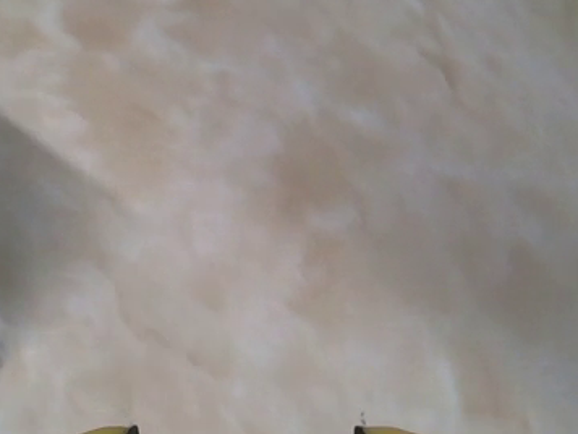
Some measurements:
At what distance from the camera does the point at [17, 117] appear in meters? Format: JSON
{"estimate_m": 0.295}
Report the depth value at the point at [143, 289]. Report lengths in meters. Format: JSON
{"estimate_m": 0.280}
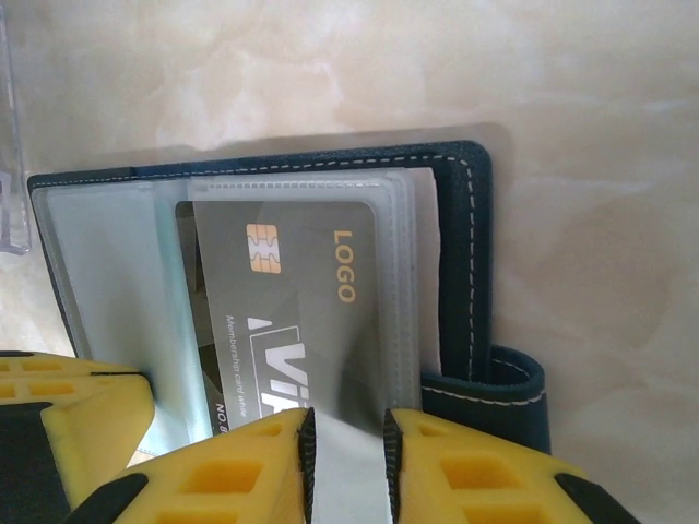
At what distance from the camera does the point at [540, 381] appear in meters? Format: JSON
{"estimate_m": 0.075}
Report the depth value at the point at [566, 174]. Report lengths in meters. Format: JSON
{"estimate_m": 0.075}
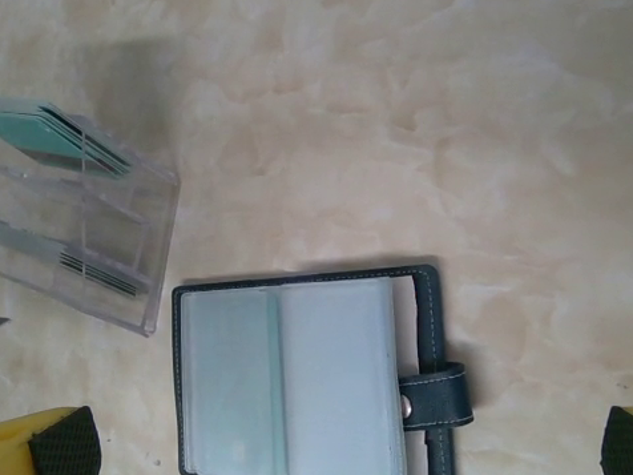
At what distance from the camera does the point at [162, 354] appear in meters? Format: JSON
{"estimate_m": 0.312}
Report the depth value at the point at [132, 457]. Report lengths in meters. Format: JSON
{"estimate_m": 0.320}
